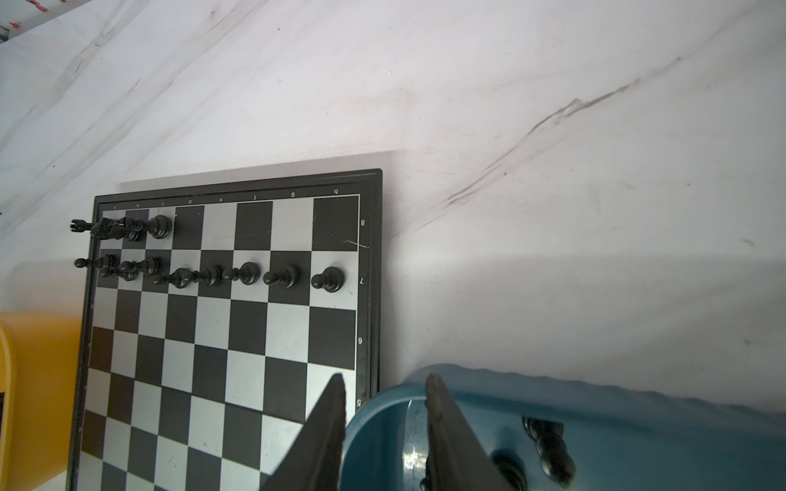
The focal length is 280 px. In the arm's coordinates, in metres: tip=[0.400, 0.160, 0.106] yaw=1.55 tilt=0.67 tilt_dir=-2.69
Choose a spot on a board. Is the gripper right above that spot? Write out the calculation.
Board: pixel (208, 367)
Where the gripper would land: (428, 331)
Error right in the image: about -0.169 m
Error up in the image: about -0.033 m
Image right, in the arm's axes = (cos(yaw), sin(yaw)) = (cos(1.55), sin(1.55)) = (0.021, 1.000)
Image up, in the arm's axes = (-sin(yaw), cos(yaw)) = (-1.000, 0.021)
Move = error right * image right + error up * image up = -0.169 * (0.021, 1.000) + (-0.033) * (-1.000, 0.021) = (0.029, -0.170) m
Goal = tip + move = (0.400, 0.160) + (0.029, -0.170) = (0.429, -0.010) m
Distance to move = sqrt(0.029^2 + (-0.170)^2) = 0.172 m
Lined up (within 0.02 m)? 0.172 >= 0.02, so no
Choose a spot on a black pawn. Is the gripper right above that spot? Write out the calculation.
Black pawn: pixel (328, 280)
Where the gripper would land: (428, 331)
Error right in the image: about -0.055 m
Error up in the image: about 0.032 m
Image right, in the arm's axes = (cos(yaw), sin(yaw)) = (cos(1.55), sin(1.55)) = (0.021, 1.000)
Image up, in the arm's axes = (-sin(yaw), cos(yaw)) = (-1.000, 0.021)
Move = error right * image right + error up * image up = -0.055 * (0.021, 1.000) + 0.032 * (-1.000, 0.021) = (-0.033, -0.054) m
Goal = tip + move = (0.400, 0.160) + (-0.033, -0.054) = (0.367, 0.106) m
Distance to move = sqrt((-0.033)^2 + (-0.054)^2) = 0.063 m
Lined up (within 0.02 m)? 0.063 >= 0.02, so no
